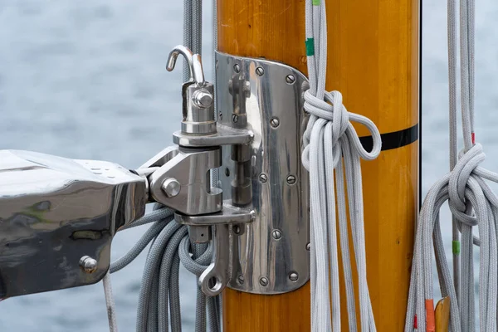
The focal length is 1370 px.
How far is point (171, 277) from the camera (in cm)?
204.4
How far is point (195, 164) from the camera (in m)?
1.806
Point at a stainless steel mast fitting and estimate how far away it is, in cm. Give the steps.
Position in the image: (195, 95)
Edge pixels: (183, 46), (204, 134)
Size in the image = sqrt((204 - 183)^2 + (134 - 46)^2) = 90 px
True size ≈ 12.1 cm
Distance = focal length * true size / size in the image = 1370 * 12.1 / 90 = 184.2 cm
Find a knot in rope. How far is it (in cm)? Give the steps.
Position in the image: (463, 183)
Edge pixels: (459, 221), (474, 144)
Size in the image = sqrt((474 - 459)^2 + (221 - 144)^2) = 78 px
True size ≈ 10.8 cm
Distance = focal length * true size / size in the image = 1370 * 10.8 / 78 = 189.7 cm
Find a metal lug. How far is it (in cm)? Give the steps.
Position in the image: (187, 182)
Edge pixels: (155, 200), (221, 163)
Size in the image = sqrt((221 - 155)^2 + (200 - 163)^2) = 76 px
True size ≈ 10.0 cm
Distance = focal length * true size / size in the image = 1370 * 10.0 / 76 = 180.3 cm
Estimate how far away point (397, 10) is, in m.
1.841
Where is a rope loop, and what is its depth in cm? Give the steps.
Position in the image: (339, 126)
Edge pixels: (305, 104), (378, 154)
Size in the image = sqrt((378 - 305)^2 + (154 - 104)^2) = 88 px
True size ≈ 11.2 cm
Distance = focal length * true size / size in the image = 1370 * 11.2 / 88 = 174.4 cm
